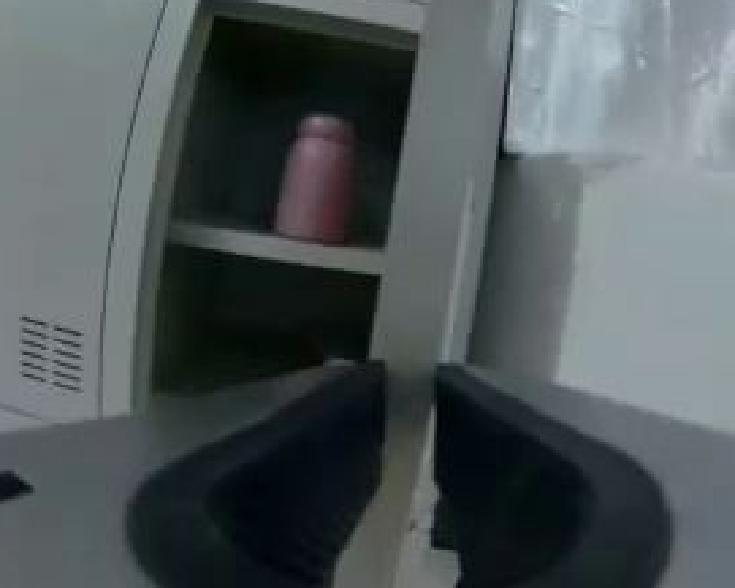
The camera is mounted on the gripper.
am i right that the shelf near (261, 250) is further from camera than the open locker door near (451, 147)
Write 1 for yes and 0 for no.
1

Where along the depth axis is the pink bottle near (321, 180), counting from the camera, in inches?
16.2 in

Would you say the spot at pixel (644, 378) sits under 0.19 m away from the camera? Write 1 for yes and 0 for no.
0

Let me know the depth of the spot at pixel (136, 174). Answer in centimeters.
31.9 cm

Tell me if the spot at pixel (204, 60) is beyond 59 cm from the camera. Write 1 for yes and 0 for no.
0

